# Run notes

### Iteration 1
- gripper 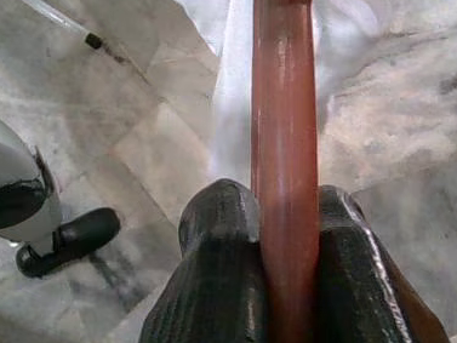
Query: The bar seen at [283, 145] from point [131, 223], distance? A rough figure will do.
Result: Around 81 cm.

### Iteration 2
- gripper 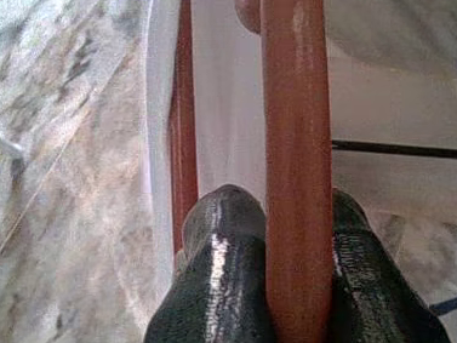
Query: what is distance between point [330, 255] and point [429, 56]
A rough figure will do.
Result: Around 96 cm.
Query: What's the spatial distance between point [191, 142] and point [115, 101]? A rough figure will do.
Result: Around 78 cm.
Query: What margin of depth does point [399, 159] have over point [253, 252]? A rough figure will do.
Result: Around 79 cm.
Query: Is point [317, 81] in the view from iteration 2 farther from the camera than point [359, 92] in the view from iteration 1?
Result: Nope.
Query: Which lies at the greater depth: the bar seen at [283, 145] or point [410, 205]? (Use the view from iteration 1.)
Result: Point [410, 205].
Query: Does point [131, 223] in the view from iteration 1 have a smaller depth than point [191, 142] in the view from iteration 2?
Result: Nope.
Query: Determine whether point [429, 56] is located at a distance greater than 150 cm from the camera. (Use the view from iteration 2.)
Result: Nope.
